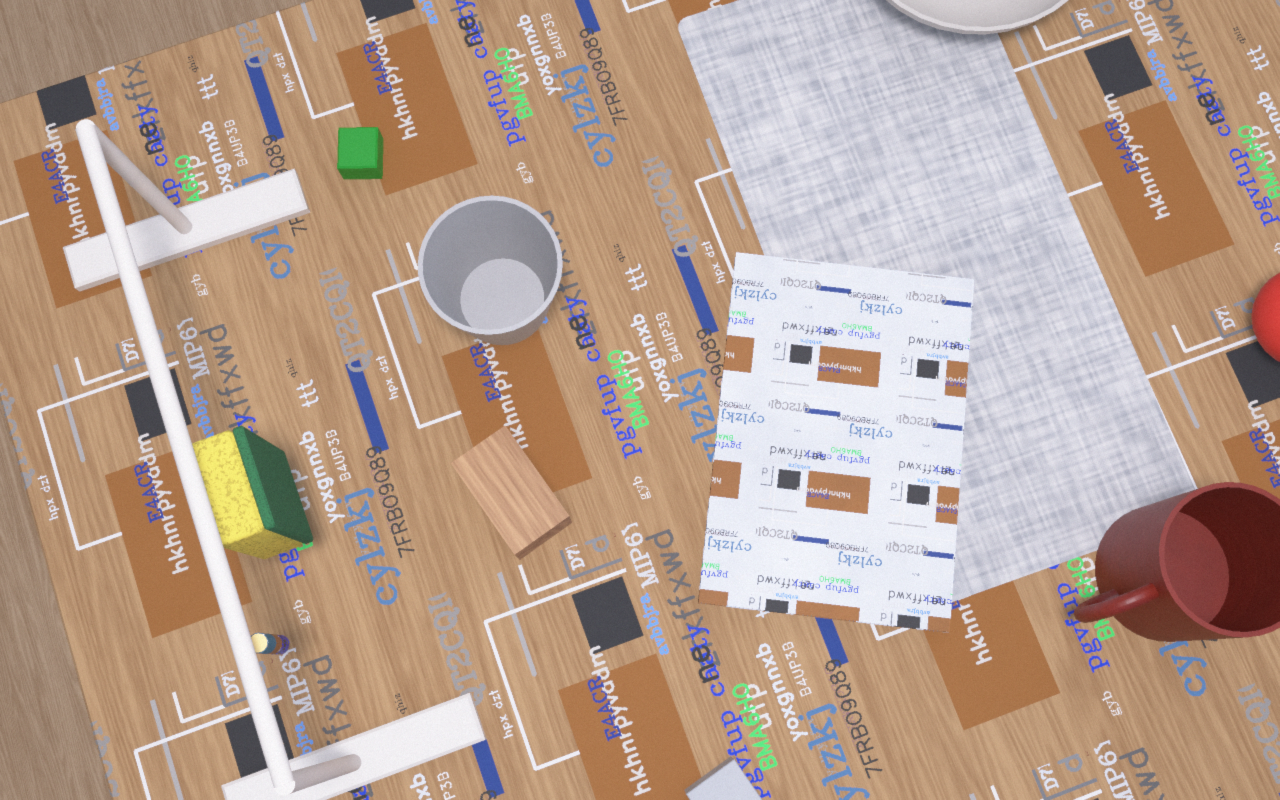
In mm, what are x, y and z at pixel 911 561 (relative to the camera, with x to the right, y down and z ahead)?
(171, 102, 841)

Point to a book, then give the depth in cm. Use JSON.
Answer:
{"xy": [839, 443], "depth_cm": 85.6}

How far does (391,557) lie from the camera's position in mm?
853

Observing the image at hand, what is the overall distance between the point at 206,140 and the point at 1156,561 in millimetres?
663

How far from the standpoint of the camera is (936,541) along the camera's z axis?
843 millimetres

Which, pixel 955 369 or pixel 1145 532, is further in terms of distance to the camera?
pixel 955 369

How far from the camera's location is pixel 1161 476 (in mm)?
865

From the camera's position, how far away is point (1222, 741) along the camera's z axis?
0.83 metres

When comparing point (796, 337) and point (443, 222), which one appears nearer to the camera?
point (443, 222)

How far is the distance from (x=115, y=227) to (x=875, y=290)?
0.47 meters

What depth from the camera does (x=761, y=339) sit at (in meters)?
0.87

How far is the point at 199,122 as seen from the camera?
912 millimetres

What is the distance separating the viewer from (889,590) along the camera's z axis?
2.746ft

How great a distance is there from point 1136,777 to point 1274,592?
0.475 feet

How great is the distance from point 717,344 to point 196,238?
0.35 m

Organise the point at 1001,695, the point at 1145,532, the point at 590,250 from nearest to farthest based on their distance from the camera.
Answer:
the point at 1145,532 → the point at 1001,695 → the point at 590,250

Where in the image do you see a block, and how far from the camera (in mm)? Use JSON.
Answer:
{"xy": [512, 492], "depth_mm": 823}

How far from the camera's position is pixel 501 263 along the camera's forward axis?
888 millimetres

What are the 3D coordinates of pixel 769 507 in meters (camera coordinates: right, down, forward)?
(0.082, 0.068, 0.847)
